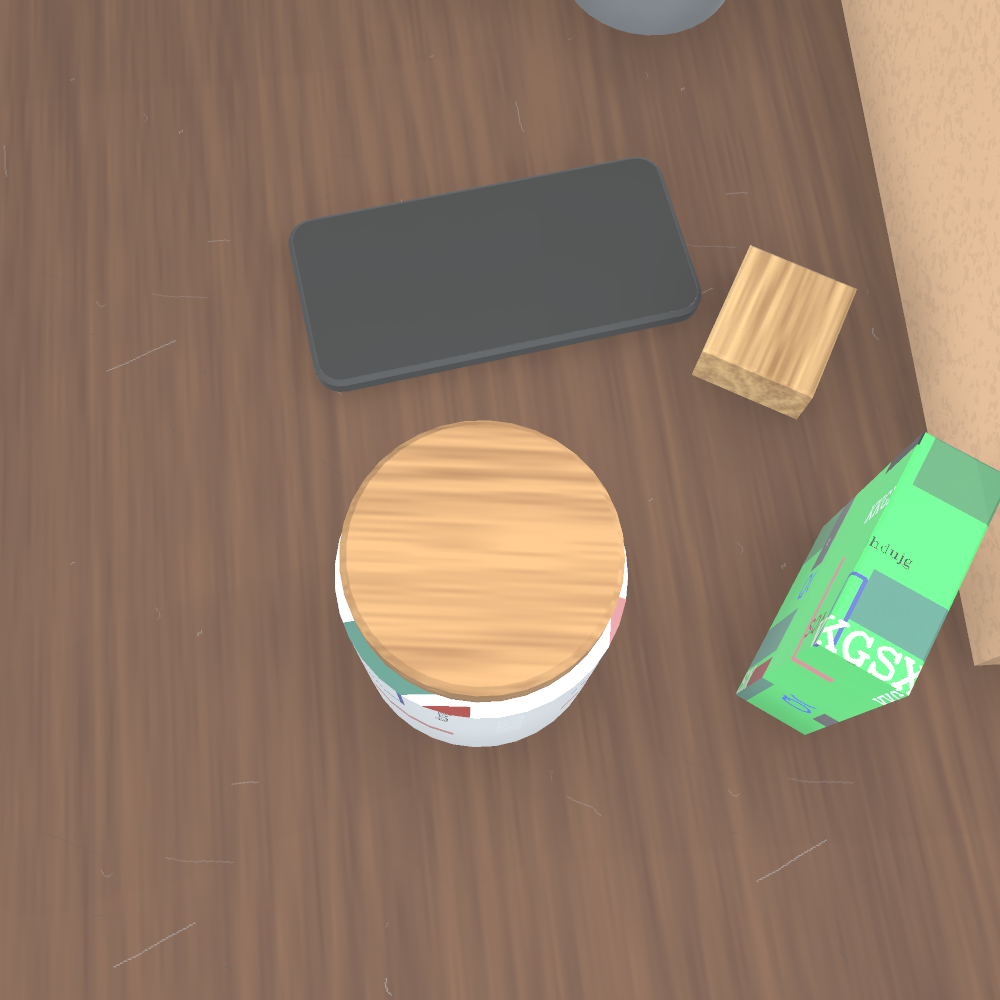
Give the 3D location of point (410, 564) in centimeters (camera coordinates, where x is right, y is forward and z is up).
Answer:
(-2.3, 28.0, -1.7)

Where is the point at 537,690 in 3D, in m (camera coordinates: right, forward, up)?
(0.010, 0.283, -0.050)

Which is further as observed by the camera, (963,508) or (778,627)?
(778,627)

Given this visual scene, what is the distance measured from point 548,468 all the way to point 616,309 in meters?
0.140

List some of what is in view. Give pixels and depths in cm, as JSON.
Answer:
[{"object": "block", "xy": [775, 332], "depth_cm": 39.2}, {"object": "phone", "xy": [491, 273], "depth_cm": 41.3}]

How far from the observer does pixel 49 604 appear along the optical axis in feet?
1.236

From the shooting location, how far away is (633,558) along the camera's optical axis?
0.388 metres

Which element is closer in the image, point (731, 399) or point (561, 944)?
point (561, 944)

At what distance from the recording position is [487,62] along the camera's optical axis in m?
0.454

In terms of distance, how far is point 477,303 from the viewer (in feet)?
1.341

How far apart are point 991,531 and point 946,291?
0.288 feet

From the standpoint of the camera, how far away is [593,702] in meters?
0.371

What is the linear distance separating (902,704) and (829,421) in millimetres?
106

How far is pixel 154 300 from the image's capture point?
1.361ft

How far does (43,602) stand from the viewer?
37.7cm

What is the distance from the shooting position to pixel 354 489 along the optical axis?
393mm

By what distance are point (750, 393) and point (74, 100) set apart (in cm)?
29.6

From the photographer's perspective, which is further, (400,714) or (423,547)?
(400,714)
